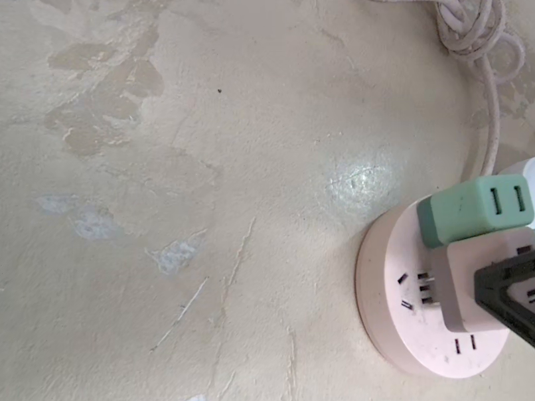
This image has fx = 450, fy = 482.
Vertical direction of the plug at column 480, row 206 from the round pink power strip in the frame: up
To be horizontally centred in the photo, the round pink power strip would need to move left.
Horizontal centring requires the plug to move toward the left.
